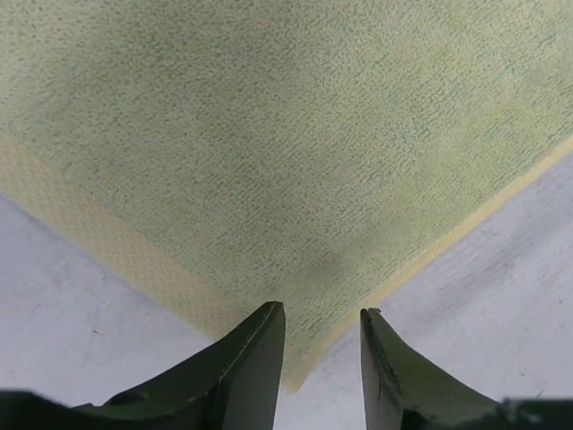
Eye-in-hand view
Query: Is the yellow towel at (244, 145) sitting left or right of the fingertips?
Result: Pretty sure it's left.
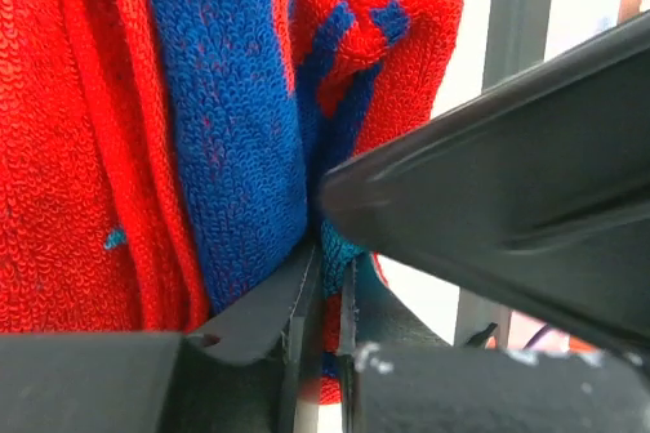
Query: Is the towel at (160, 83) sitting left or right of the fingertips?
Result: Pretty sure it's left.
